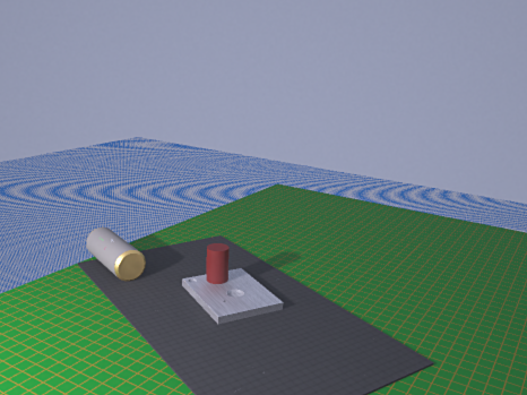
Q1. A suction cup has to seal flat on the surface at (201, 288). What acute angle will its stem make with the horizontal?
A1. 88 deg.

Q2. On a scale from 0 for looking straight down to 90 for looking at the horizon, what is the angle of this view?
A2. 74 deg.

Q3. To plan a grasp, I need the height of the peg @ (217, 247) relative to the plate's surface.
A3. 55 mm.

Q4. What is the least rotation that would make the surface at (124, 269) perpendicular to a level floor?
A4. 1 deg.

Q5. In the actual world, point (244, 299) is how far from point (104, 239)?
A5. 274 mm.

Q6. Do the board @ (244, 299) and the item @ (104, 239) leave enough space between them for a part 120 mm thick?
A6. No.

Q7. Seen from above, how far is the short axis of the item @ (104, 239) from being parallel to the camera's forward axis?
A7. 53 deg.

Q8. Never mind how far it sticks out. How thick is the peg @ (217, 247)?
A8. 35 mm.

